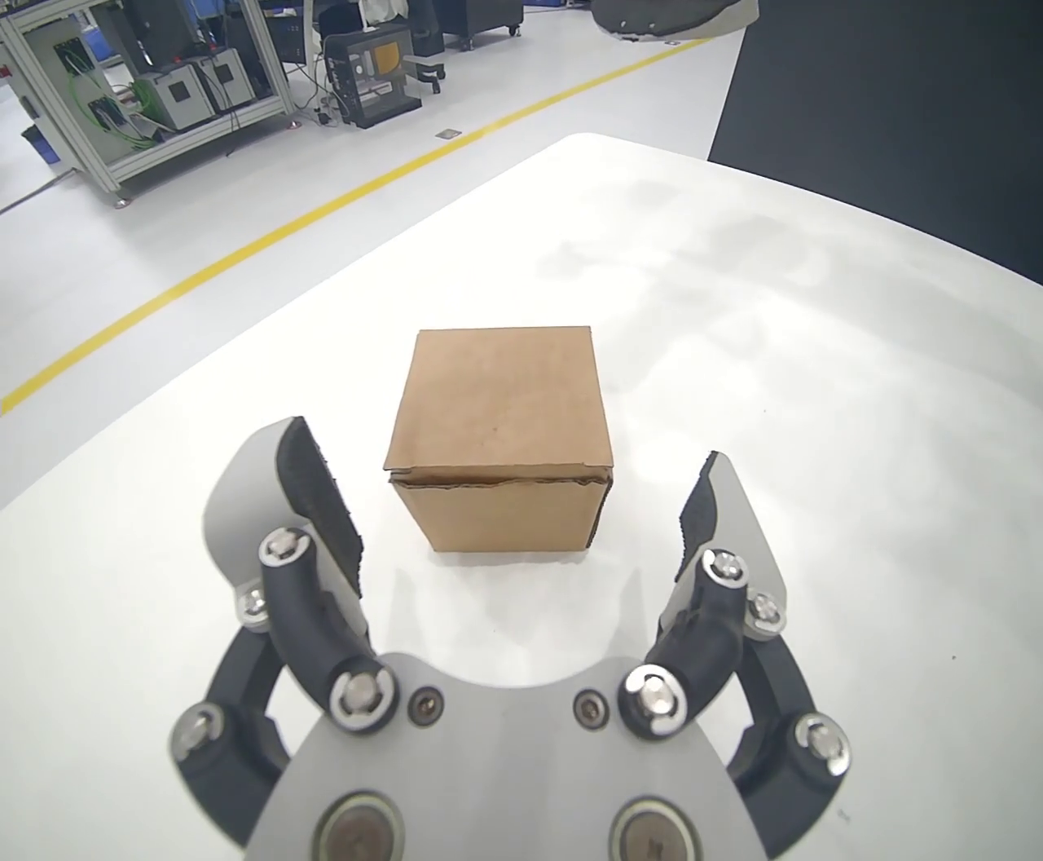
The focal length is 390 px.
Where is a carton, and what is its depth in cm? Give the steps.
Position in the image: (502, 436)
Edges: (390, 442), (609, 438)
Apparent size = sqrt((609 - 390)**2 + (442 - 438)**2) = 219 px
True size ~ 7.9 cm
Distance = focal length * true size / apparent size = 390 * 7.9 / 219 = 14.1 cm
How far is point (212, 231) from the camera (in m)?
1.729
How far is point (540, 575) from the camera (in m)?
0.201
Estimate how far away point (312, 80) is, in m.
2.265
